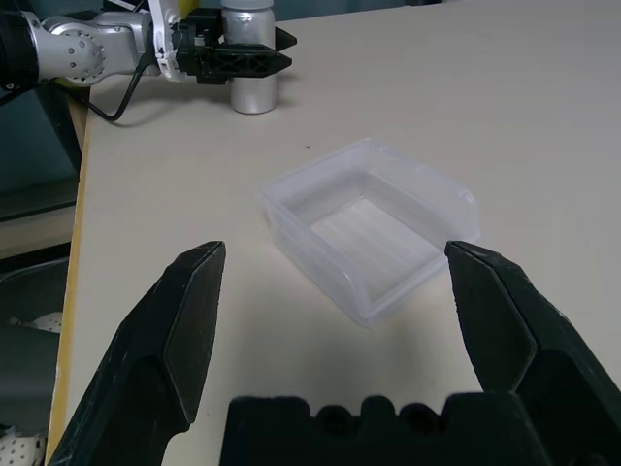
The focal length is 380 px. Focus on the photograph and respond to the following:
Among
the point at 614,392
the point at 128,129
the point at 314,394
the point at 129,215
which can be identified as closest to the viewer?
the point at 614,392

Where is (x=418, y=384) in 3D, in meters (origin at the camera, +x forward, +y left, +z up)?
(0.190, -0.058, -0.075)

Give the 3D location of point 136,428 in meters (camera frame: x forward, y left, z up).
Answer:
(0.070, 0.031, -0.036)

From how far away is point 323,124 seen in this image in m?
0.41

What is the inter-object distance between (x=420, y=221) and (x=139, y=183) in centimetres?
23.8

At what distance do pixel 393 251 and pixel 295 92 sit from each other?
298mm

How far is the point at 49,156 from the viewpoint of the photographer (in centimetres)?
131.3

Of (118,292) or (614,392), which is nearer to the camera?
(614,392)

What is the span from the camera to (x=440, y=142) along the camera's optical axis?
0.37 m

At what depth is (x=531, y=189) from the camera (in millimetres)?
308

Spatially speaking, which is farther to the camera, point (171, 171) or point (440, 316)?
point (171, 171)

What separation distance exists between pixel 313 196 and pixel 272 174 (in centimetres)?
7.7

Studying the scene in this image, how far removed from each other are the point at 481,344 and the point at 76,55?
400 millimetres

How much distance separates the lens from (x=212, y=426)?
177 mm

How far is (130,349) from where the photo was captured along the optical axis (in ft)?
0.25

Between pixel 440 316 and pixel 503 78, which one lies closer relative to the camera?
pixel 440 316

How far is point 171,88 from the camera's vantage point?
1.652ft

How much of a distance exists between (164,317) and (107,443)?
2.7cm

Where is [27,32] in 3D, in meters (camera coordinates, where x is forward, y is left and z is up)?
(0.322, 0.233, 0.172)

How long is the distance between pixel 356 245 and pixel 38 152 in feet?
4.66

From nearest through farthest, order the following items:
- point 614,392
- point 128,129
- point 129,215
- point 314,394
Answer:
1. point 614,392
2. point 314,394
3. point 129,215
4. point 128,129

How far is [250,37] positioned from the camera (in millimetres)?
380

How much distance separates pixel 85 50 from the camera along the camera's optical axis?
13.66 inches
